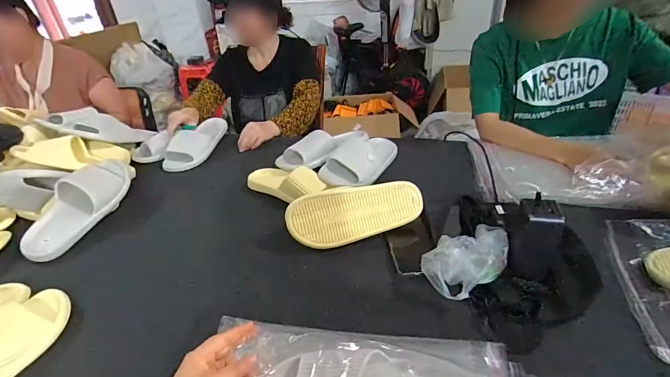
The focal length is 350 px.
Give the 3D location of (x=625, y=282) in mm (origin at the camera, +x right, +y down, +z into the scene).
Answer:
(445, 144, 531)

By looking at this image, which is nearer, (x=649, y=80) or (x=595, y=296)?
(x=595, y=296)

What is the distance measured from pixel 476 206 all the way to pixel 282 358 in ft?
1.573

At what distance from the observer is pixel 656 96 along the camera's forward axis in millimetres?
843

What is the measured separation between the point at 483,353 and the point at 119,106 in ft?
5.440

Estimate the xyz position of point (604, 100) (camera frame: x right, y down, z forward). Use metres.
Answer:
(0.726, -0.238, 0.933)

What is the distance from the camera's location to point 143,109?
1.736m

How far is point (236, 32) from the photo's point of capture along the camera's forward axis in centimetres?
126.6

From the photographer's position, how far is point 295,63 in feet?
4.666

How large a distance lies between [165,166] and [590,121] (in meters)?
1.168

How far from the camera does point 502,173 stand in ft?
2.606

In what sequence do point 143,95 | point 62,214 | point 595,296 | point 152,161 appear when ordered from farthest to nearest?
point 143,95, point 152,161, point 62,214, point 595,296

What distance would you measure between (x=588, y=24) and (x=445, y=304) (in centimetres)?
85.2

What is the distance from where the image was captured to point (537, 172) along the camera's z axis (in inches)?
29.97

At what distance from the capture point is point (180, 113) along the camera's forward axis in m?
1.109

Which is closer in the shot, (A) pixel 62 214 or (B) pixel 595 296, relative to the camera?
(B) pixel 595 296

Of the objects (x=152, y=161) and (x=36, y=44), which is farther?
(x=36, y=44)

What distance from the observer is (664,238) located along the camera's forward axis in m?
0.561

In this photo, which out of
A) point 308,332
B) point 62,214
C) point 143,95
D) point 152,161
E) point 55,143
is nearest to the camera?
point 308,332

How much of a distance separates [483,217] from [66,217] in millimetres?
839

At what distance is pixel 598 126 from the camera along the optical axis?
3.024 ft

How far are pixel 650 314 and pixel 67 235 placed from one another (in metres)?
1.000

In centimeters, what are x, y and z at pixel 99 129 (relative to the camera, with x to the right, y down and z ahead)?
(-62.2, -15.6, 91.7)
